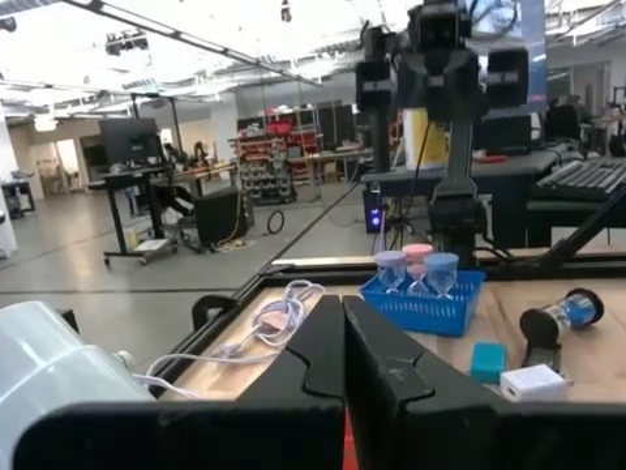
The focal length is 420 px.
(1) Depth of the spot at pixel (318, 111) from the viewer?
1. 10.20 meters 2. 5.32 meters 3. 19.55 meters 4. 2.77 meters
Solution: 2.
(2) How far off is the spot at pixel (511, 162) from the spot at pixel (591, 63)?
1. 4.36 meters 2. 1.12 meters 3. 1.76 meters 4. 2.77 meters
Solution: 1.
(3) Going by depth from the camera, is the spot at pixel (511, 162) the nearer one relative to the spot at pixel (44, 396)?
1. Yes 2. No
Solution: 2.
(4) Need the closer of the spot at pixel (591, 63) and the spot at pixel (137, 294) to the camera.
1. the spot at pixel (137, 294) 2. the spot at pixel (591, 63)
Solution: 1.
